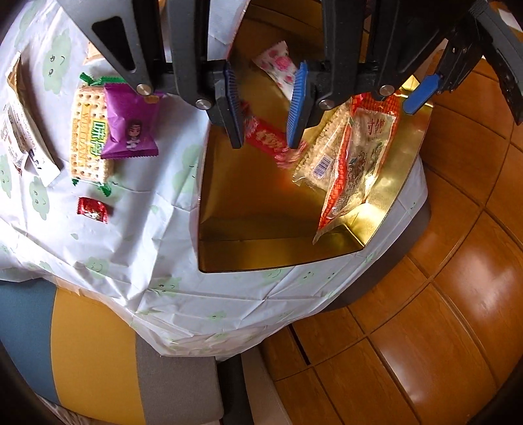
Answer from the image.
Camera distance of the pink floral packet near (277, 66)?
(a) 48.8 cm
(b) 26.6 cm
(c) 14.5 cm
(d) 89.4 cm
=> (c)
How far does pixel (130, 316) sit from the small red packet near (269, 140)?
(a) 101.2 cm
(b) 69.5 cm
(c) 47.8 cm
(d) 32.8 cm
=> (b)
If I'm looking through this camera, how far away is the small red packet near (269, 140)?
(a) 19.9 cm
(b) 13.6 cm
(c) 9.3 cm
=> (a)
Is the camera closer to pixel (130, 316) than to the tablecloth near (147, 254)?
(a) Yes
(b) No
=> (b)
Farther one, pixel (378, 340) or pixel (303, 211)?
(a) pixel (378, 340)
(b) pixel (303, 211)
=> (a)
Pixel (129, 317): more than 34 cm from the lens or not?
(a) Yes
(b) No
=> (a)
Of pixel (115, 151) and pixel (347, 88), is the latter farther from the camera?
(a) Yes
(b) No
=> (b)
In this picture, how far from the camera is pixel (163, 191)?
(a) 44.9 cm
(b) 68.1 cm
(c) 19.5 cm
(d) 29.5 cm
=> (c)
